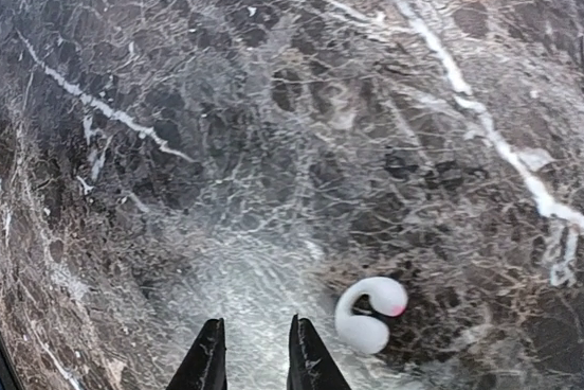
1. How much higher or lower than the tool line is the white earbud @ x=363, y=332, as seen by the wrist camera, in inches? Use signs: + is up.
-1.0
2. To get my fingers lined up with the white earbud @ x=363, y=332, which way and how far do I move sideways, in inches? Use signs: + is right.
1.6
